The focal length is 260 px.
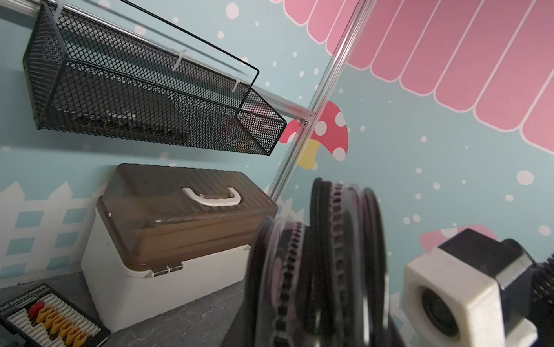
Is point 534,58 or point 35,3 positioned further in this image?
point 534,58

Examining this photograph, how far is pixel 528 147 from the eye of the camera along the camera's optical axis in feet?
1.731

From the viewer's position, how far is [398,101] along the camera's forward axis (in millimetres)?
714

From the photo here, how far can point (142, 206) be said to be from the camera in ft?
1.505

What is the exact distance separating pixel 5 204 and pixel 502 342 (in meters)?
0.636

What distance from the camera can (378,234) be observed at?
7.3 cm

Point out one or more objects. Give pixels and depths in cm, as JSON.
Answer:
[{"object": "case", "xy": [186, 240], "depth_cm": 50.8}]

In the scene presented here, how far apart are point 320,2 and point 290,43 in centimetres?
14.3

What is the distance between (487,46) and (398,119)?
0.272 metres

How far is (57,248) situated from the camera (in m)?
0.573

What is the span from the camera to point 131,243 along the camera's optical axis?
0.463m

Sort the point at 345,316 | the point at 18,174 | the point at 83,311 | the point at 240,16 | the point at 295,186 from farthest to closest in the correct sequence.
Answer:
the point at 295,186
the point at 240,16
the point at 83,311
the point at 18,174
the point at 345,316

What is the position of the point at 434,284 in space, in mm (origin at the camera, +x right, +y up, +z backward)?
(64, -41, -103)

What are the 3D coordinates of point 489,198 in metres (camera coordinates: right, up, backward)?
(0.506, -0.056, -0.575)

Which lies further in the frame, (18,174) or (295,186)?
(295,186)

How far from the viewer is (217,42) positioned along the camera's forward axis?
559 mm

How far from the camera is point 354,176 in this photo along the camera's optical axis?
2.602 feet

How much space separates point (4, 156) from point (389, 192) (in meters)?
0.777
